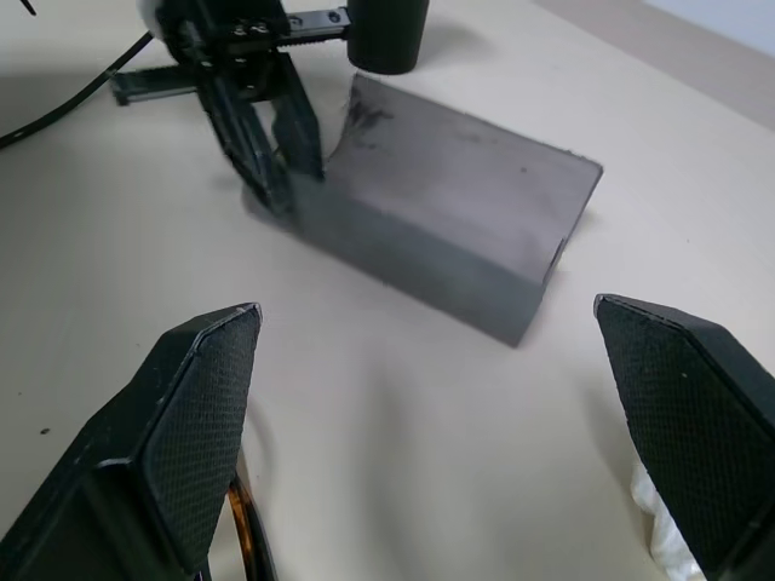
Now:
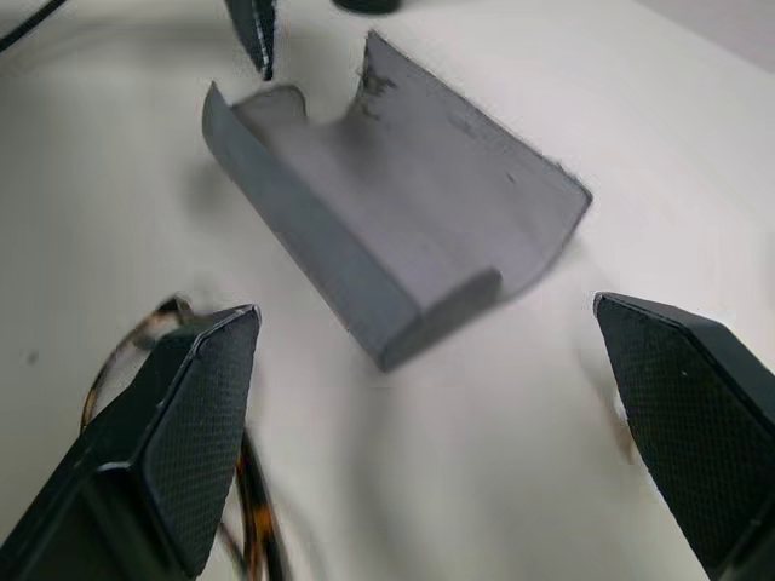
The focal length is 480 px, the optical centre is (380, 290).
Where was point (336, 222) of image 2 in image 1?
moved
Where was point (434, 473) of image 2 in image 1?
[444, 556]
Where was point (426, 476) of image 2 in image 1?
[437, 559]
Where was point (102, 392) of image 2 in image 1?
hidden
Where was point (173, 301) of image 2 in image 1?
hidden
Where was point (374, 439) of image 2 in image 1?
[383, 518]
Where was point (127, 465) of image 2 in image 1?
on the gripper
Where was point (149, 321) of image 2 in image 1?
hidden
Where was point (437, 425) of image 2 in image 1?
[447, 501]
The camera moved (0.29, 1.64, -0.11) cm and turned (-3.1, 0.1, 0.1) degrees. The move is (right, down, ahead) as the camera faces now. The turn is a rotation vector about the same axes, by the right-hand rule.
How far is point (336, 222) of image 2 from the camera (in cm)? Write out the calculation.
Same point in image 1: it moved, so can't triangulate
Estimated depth ≈ 17.8 cm
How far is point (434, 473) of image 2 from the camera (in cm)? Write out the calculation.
Same point in image 1: (444, 556)
Lens distortion: small
Without the rotation = (444, 556) rotated by (3.1, -0.1, -0.1) degrees = (442, 523)
Disparity in y = 523 - 473 = 50 px
Pixels from centre = 523 - 290 = 233 px
Depth = (focal length · move down - pixels from centre · move ahead) / disparity = (480 · 1.64 - 233 · (-0.11)) / 50 = (787.2 - (-25.63)) / 50 = 812.83 / 50 = 16.3 cm
